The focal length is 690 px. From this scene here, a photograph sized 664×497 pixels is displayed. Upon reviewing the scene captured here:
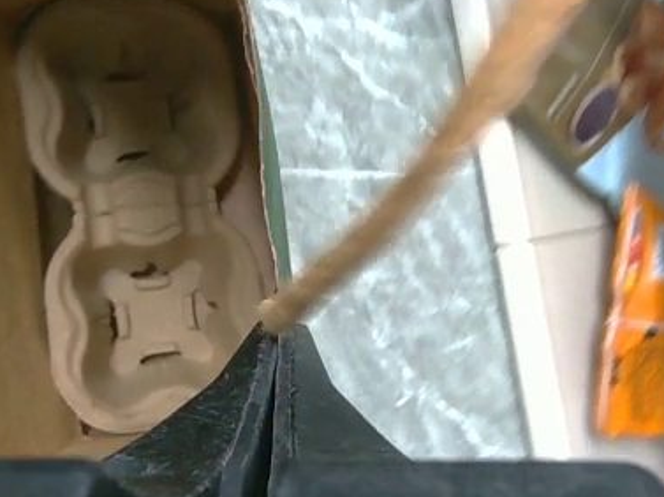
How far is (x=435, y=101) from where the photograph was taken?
50.7 centimetres

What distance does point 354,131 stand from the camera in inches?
18.69

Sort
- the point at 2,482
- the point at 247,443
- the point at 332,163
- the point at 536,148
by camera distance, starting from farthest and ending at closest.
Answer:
the point at 536,148
the point at 332,163
the point at 247,443
the point at 2,482

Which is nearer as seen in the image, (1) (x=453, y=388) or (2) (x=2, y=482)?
(2) (x=2, y=482)

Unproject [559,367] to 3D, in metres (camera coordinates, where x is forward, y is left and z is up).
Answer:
(0.497, -0.161, -0.085)

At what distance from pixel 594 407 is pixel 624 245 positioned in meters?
0.120

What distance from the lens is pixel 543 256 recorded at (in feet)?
1.651

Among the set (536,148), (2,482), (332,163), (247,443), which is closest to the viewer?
(2,482)

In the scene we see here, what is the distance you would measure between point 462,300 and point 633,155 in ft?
0.531

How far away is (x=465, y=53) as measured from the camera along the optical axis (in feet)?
1.677

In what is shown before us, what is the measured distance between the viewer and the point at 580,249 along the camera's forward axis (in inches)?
20.45

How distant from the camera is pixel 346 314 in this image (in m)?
0.458

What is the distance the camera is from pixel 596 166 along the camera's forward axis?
1.631 ft

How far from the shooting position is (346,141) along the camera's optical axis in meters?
0.471

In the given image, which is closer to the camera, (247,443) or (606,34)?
(247,443)

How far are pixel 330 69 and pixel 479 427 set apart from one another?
0.889ft

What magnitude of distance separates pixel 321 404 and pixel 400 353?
0.382 m

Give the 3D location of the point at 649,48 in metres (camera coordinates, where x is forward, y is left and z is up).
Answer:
(0.508, -0.229, 0.145)

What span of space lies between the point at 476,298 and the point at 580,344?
0.273 ft

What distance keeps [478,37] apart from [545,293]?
7.46 inches

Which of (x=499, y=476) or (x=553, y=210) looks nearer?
(x=499, y=476)

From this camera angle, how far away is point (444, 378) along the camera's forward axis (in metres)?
0.486

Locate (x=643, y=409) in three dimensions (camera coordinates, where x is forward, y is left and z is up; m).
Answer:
(0.476, -0.211, -0.110)
